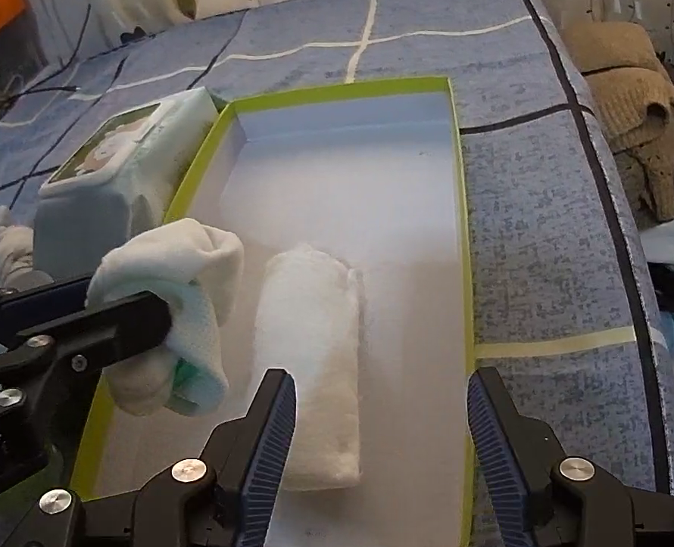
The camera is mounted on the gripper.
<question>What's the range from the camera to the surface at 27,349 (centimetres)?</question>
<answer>Approximately 10.3 cm.</answer>
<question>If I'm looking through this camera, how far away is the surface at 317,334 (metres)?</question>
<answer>Roughly 0.184 m.</answer>
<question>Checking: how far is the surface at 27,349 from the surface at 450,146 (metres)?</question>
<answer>Around 0.247 m, point to point.</answer>
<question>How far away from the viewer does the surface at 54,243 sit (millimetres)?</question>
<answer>It's 221 mm away.</answer>
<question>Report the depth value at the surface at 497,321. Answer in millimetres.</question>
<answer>I'd estimate 192 mm.</answer>
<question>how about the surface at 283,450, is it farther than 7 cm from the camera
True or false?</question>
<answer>True</answer>
